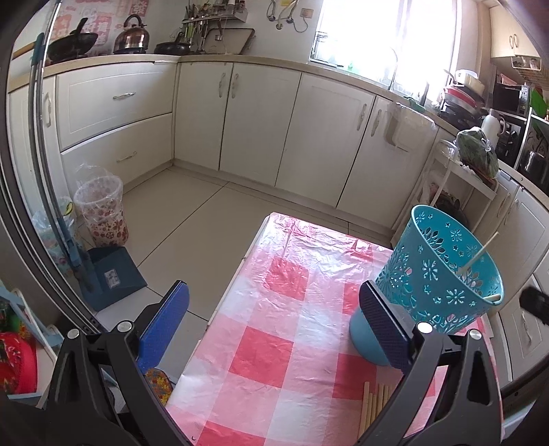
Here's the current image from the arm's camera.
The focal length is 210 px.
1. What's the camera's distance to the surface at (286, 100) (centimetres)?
92
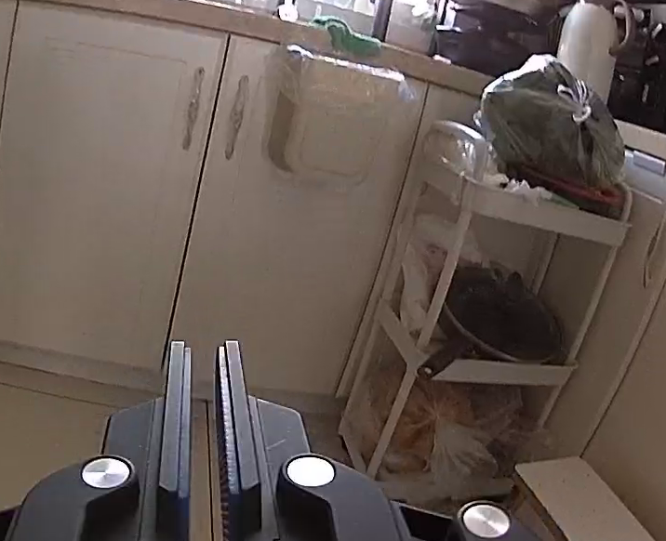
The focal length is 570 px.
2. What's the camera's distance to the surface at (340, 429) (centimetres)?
116
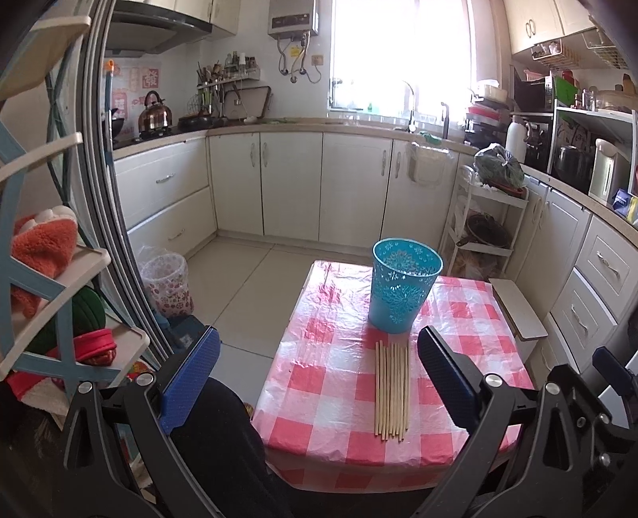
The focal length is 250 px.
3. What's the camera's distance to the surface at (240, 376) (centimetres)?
81
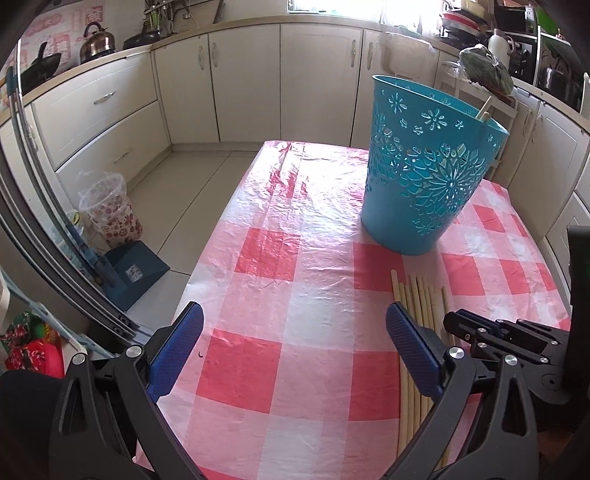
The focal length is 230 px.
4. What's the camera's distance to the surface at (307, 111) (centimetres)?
100
